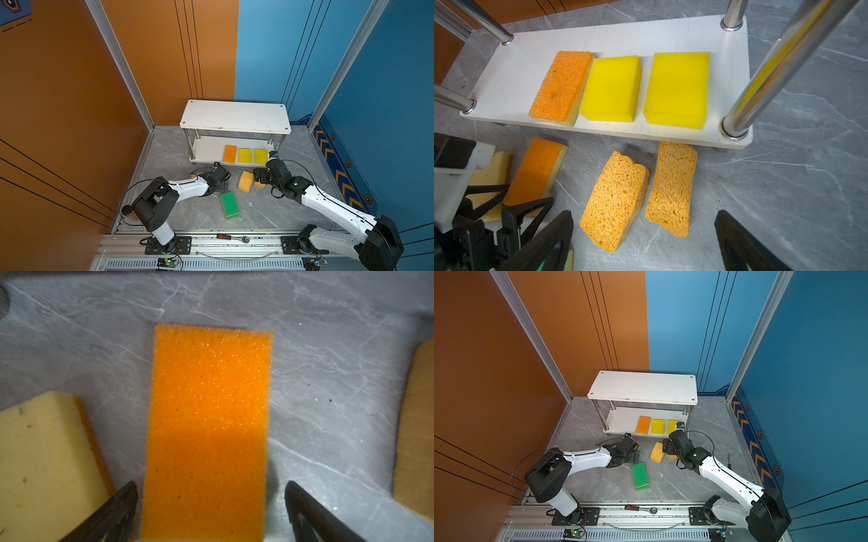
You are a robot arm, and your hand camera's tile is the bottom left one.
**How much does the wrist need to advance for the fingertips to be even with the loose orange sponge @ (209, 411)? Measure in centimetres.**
1.4

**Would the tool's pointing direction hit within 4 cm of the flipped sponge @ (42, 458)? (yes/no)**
No.

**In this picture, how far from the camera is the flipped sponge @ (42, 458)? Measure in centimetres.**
8.3

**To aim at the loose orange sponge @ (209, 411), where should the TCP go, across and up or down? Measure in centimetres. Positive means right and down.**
+0.0, -4.5

